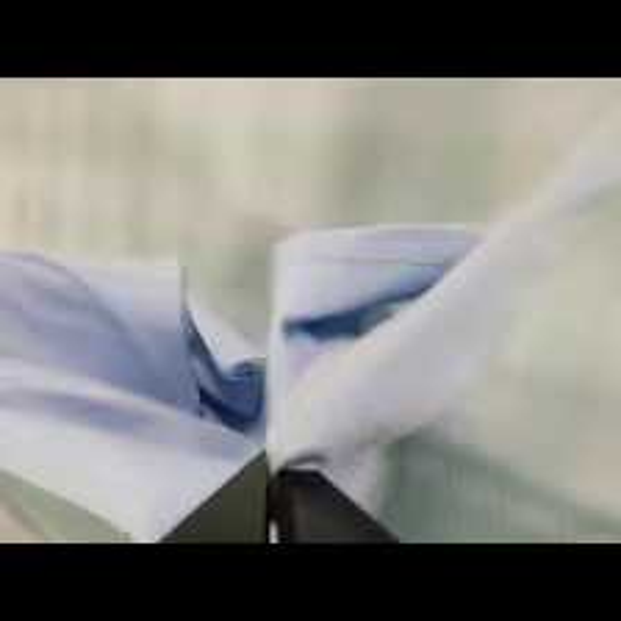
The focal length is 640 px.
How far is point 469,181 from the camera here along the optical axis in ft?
1.19

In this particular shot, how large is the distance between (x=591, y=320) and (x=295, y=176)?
8.67 inches

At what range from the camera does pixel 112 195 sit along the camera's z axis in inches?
24.17

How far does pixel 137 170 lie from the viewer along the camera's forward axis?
1.911 feet

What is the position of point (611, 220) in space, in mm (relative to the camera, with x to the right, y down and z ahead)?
(173, -63, 323)

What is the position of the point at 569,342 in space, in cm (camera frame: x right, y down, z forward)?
(16.1, -0.1, 34.1)

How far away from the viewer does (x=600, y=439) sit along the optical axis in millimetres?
336

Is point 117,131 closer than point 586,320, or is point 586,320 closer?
point 586,320

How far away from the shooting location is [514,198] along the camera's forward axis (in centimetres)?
34.8

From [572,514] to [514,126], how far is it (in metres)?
0.21

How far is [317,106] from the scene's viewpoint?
43.0cm

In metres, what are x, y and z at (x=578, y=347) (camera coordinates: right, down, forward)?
(0.164, 0.002, 0.338)

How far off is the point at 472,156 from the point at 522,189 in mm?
35

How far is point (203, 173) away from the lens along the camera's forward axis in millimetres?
520

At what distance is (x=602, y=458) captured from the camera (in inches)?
13.24

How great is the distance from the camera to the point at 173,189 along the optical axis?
1.804ft

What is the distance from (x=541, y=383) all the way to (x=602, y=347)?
37 millimetres

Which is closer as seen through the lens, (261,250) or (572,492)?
(572,492)

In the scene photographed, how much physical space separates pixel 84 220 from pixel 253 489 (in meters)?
0.55

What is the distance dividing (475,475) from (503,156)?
0.18 meters
